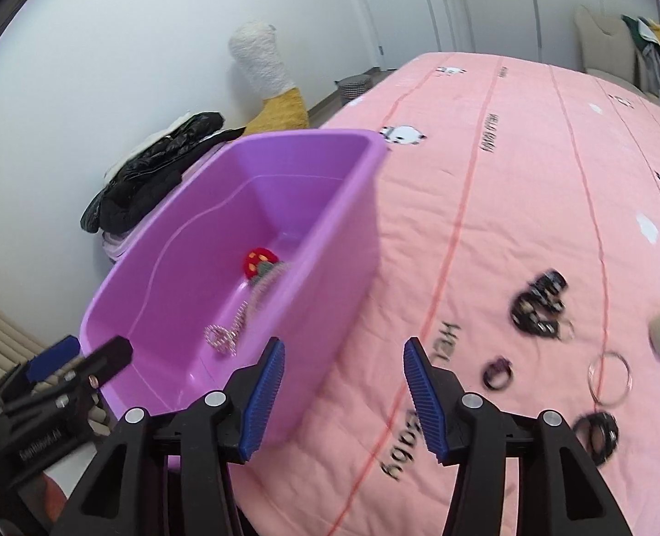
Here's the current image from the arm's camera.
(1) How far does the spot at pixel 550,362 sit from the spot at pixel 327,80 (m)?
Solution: 2.651 metres.
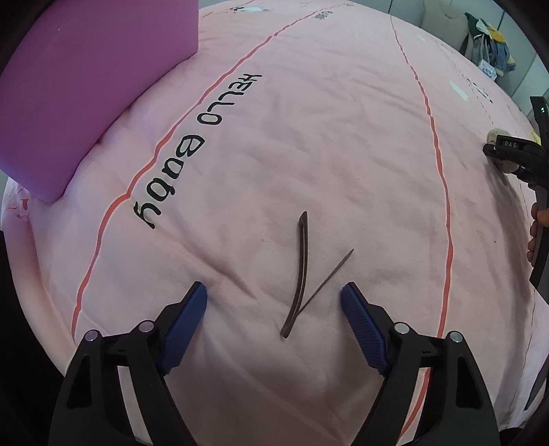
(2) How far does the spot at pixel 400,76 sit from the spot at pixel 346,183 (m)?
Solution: 0.264 metres.
